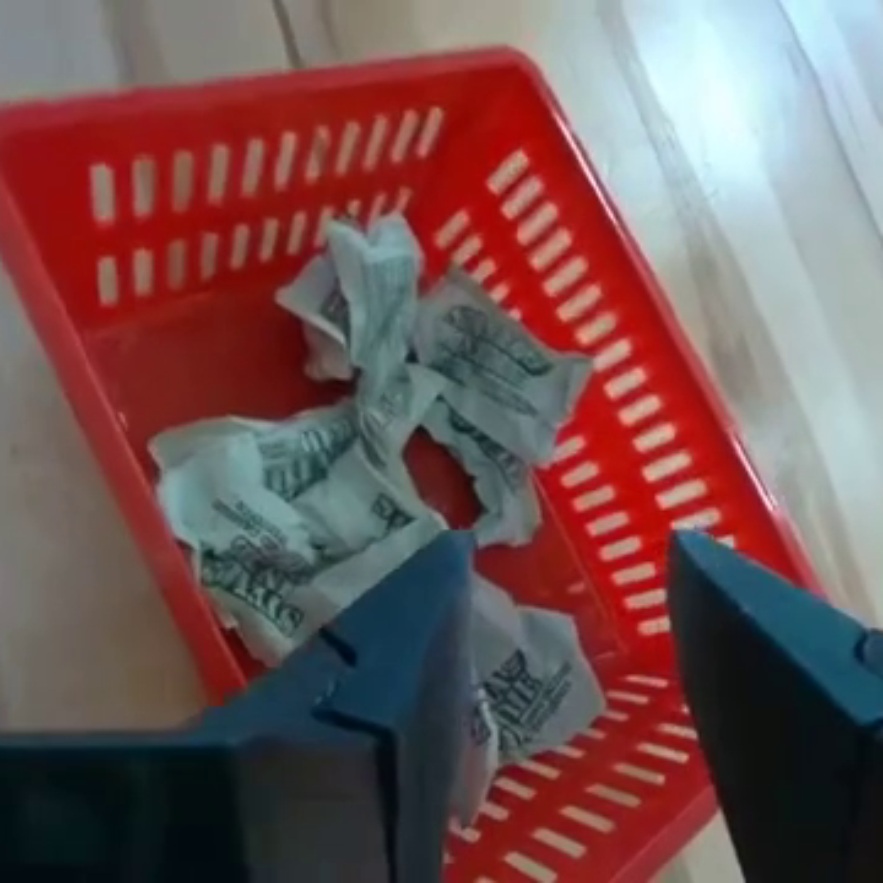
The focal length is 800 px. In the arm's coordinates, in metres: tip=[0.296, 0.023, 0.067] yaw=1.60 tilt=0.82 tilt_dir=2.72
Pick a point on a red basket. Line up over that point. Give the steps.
Red basket: pixel (30, 148)
Spot straight below the gripper: (407, 640)
Offset right in the picture ≈ -0.081 m
Offset up in the picture ≈ 0.063 m
Picture right, in the arm's axes = (cos(yaw), sin(yaw)) = (cos(1.60), sin(1.60)) = (-0.029, 1.000)
Picture up, in the arm's axes = (-sin(yaw), cos(yaw)) = (-1.000, -0.029)
Move = offset right × picture right + offset up × picture up = -0.081 × (-0.029, 1.000) + 0.063 × (-1.000, -0.029) = (-0.061, -0.083) m
Target = tip + move = (0.296, 0.023) + (-0.061, -0.083) = (0.235, -0.060) m
Distance to move = √((-0.061)² + (-0.083)²) = 0.103 m
Lined up to begin with (within 0.02 m)? 0.103 ≥ 0.02, so no
